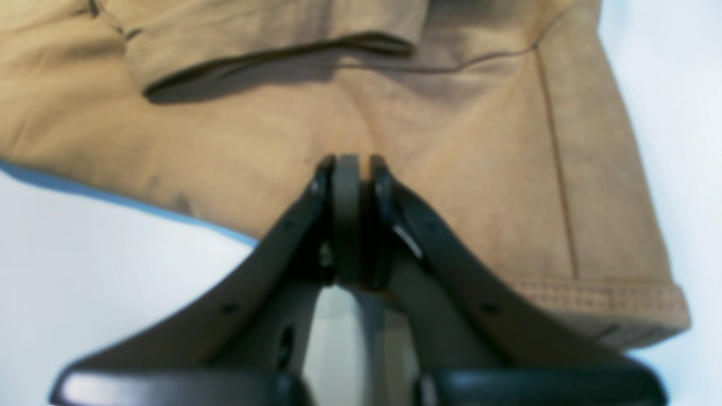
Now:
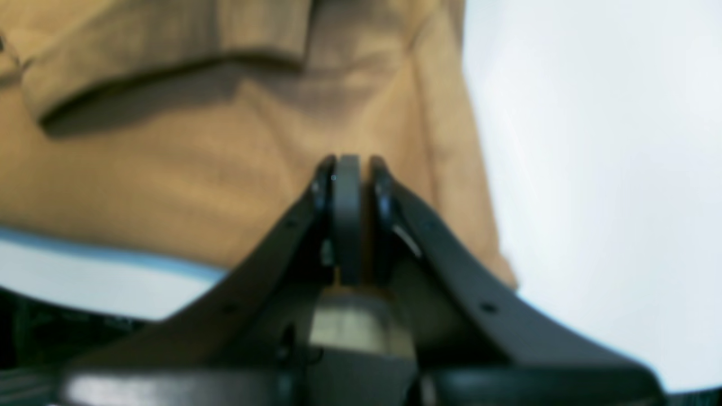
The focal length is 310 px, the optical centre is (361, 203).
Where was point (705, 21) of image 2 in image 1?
out of view
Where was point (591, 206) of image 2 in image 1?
out of view
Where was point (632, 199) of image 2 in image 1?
out of view
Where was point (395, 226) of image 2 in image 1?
on the gripper
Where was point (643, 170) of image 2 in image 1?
out of view
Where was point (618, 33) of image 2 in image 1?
out of view
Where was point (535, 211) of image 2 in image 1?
out of view
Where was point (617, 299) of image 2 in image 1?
out of view
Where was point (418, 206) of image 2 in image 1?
on the gripper
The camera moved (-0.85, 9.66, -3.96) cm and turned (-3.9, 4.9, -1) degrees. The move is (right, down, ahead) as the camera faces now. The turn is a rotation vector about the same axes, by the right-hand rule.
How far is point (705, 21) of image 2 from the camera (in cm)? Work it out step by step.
Match in image 1: out of view, so can't triangulate
Depth by eye ≈ 13.2 cm
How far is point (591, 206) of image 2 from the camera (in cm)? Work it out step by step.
Match in image 1: out of view, so can't triangulate
Depth by eye ≈ 12.7 cm
